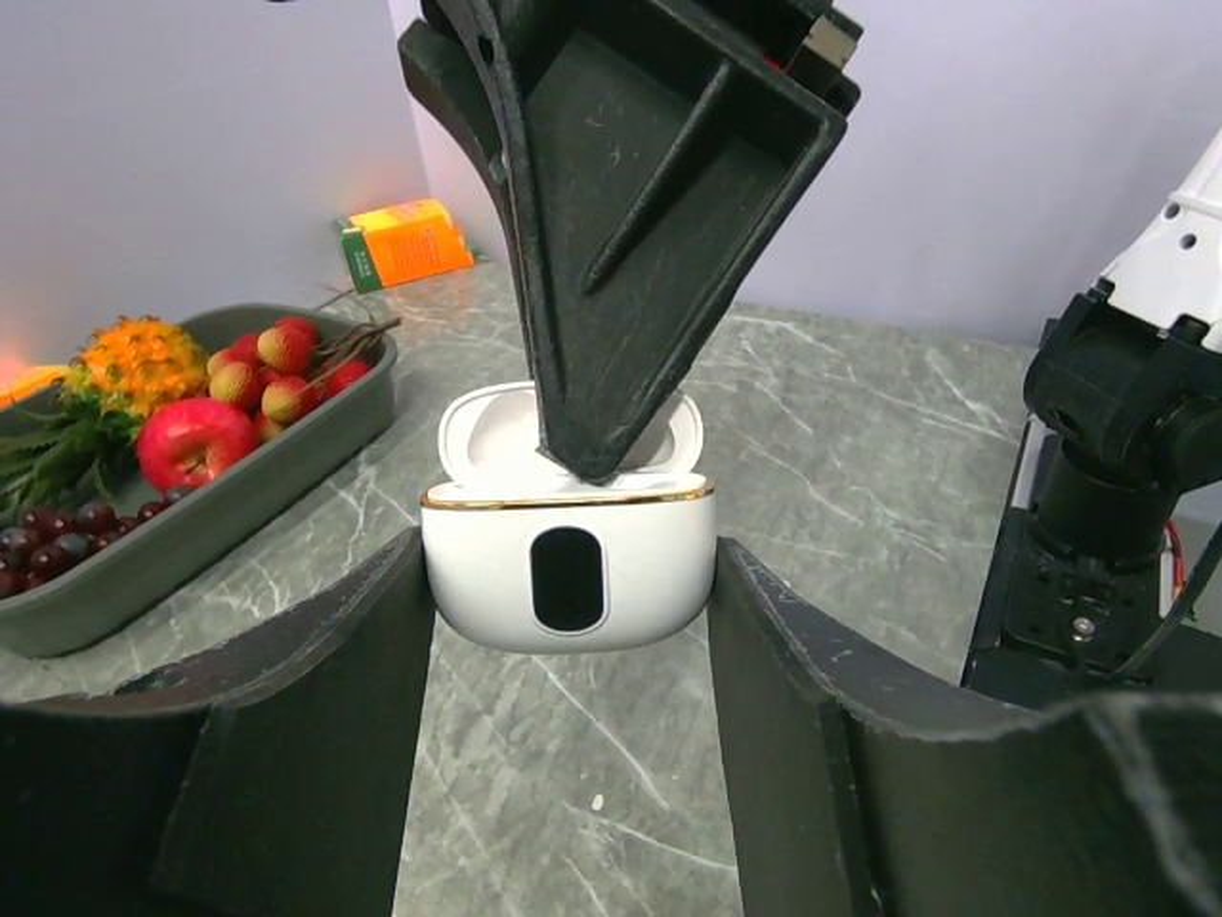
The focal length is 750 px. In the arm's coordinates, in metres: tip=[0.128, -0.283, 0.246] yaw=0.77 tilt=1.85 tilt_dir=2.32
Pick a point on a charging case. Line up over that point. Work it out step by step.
Charging case: at (548, 562)
Where the gripper would land: (578, 552)
Gap right in the image ≈ -0.003 m
Gap up in the image ≈ -0.018 m
Image right, in the arm's axes = (cos(yaw), sin(yaw)) = (cos(0.77), sin(0.77)) = (0.718, 0.696)
Image up, in the arm's axes = (-sin(yaw), cos(yaw)) = (-0.696, 0.718)
Move = gap right × image right + gap up × image up = -0.003 × (0.718, 0.696) + (-0.018) × (-0.696, 0.718) = (0.010, -0.015) m
Goal = tip + move = (0.128, -0.283) + (0.010, -0.015) = (0.138, -0.298) m
Length of the move = √(0.010² + (-0.015)²) = 0.018 m
Lined up to begin with (within 0.02 m)? 0.018 < 0.02, so yes
